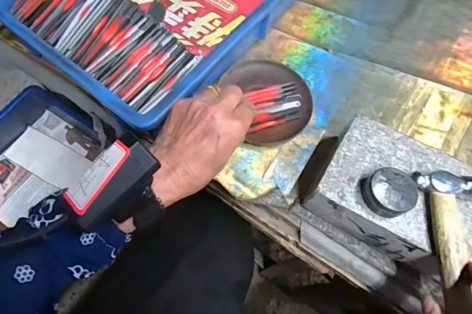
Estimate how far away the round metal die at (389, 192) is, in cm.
27.9
